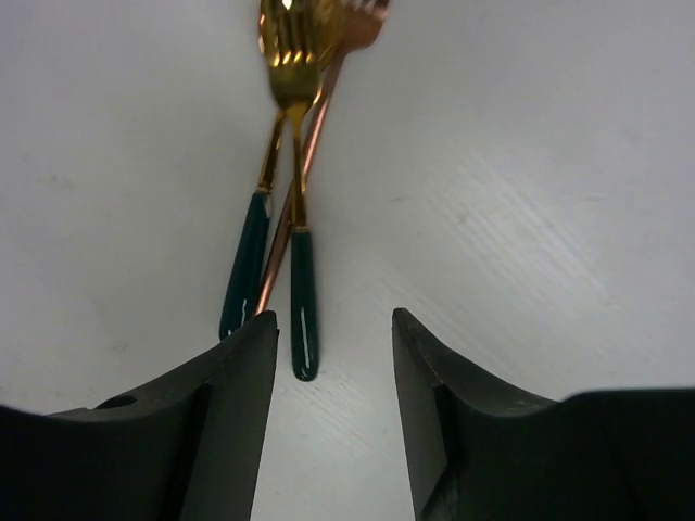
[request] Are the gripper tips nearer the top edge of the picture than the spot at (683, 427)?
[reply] Yes.
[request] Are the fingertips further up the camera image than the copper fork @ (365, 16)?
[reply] No.
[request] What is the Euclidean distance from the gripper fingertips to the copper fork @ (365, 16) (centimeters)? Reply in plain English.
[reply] I estimate 14.2 centimetres.
